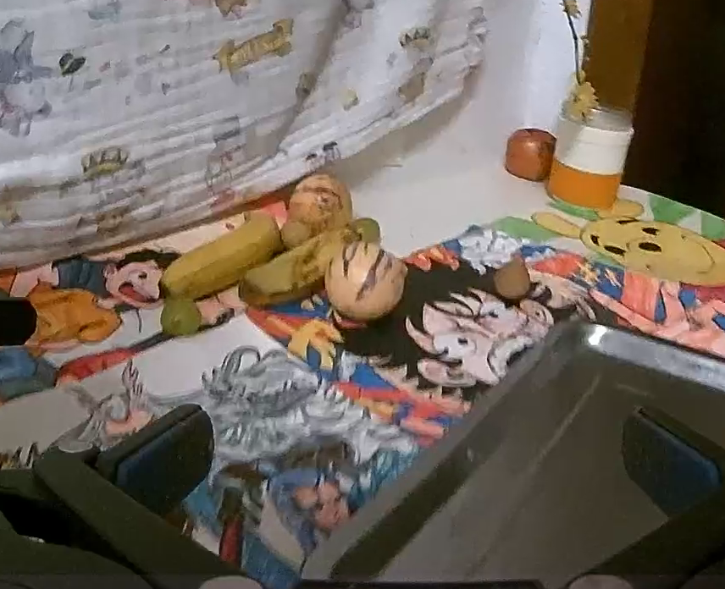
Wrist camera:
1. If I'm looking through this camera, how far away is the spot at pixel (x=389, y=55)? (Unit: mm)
543 millimetres
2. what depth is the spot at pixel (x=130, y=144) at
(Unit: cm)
42 centimetres
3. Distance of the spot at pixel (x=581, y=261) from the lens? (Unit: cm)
50 centimetres
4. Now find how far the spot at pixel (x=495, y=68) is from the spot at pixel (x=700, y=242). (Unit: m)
0.31 metres
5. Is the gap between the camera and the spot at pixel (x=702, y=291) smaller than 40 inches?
yes
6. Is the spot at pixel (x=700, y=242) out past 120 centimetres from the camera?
no
